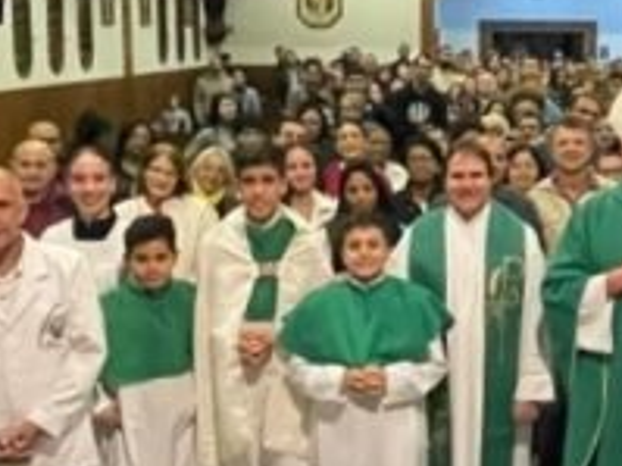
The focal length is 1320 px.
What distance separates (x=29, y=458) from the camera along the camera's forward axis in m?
3.47

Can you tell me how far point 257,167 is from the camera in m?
4.00

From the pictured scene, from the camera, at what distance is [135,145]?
6.24 meters

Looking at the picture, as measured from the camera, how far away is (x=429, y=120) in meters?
9.90

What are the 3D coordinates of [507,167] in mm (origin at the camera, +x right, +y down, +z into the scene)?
(861, -286, 5658)

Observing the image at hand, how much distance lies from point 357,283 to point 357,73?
10563mm

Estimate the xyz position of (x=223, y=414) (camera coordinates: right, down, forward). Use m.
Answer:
(-0.24, 0.52, 3.86)

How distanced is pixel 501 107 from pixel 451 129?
0.96 metres

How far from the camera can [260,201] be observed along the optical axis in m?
3.99

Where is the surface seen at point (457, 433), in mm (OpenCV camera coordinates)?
(440, 588, 3903)

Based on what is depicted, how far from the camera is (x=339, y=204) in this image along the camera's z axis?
4.79m

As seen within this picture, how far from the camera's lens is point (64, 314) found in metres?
3.52

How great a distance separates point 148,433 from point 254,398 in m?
0.31

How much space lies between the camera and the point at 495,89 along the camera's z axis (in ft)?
43.6

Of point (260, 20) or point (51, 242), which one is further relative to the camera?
point (260, 20)

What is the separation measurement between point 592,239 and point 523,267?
0.86 ft

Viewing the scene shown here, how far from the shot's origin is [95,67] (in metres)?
14.4

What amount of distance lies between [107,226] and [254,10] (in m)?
16.0

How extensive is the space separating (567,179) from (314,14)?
1465cm
